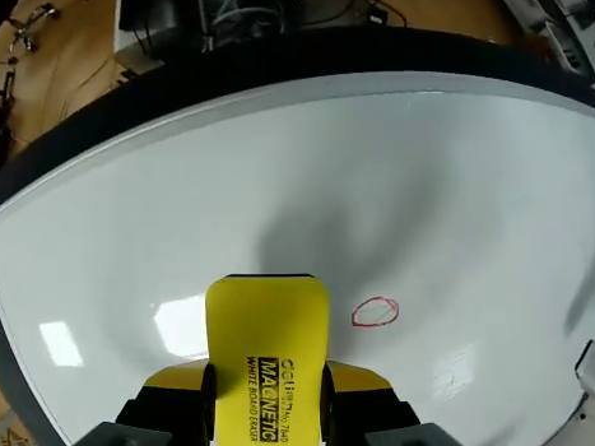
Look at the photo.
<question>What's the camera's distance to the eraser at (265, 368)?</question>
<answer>Looks like 8.7 cm.</answer>
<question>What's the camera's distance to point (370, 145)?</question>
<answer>Looks like 16.1 cm.</answer>
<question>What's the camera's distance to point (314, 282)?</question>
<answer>Looks like 9.6 cm.</answer>
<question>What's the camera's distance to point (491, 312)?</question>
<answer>Looks like 17.2 cm.</answer>
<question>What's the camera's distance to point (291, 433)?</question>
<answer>Looks like 8.3 cm.</answer>
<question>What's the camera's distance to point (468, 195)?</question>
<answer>Looks like 16.7 cm.</answer>
